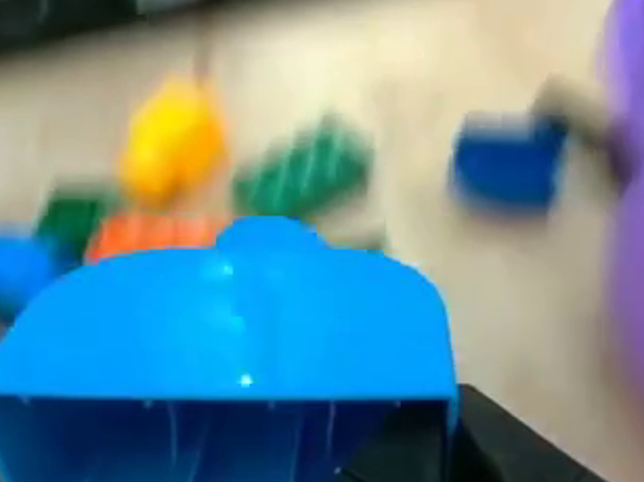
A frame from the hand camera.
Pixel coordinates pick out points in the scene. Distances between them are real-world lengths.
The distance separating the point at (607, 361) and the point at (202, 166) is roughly 22 centimetres.
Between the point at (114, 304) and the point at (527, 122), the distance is 29 centimetres.
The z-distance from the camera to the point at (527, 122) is 36 centimetres.
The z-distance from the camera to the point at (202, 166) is 36 centimetres.
